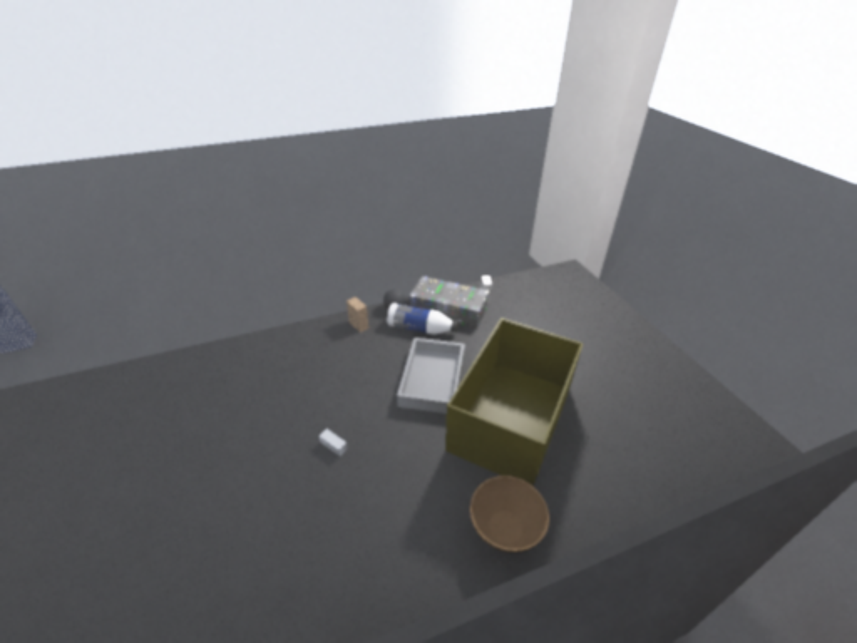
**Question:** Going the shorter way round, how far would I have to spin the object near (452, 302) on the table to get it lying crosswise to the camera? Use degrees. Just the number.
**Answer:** 21

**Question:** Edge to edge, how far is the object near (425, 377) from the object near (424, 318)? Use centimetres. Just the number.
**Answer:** 5

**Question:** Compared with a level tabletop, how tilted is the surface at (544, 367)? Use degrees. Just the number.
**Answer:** 90

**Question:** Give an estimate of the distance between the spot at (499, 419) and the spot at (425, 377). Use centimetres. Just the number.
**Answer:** 20

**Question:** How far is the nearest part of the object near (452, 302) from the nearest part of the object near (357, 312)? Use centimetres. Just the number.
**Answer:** 12

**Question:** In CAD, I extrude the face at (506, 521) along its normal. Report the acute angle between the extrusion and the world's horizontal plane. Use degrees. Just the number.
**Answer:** 89

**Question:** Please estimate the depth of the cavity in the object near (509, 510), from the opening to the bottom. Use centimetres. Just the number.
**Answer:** 5

